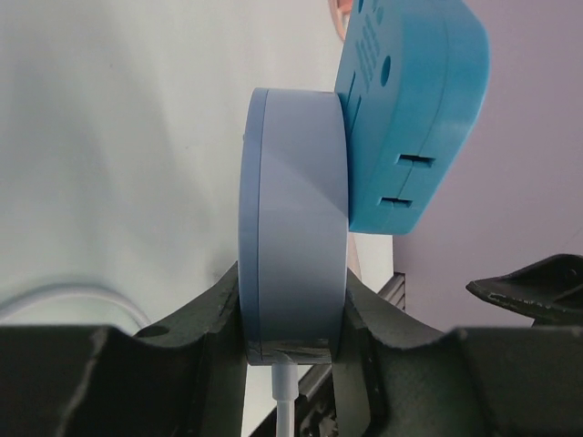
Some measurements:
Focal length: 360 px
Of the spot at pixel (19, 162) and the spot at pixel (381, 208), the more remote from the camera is the spot at pixel (19, 162).
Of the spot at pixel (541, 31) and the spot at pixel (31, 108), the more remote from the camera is the spot at pixel (541, 31).
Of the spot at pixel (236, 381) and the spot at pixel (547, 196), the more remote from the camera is the spot at pixel (547, 196).
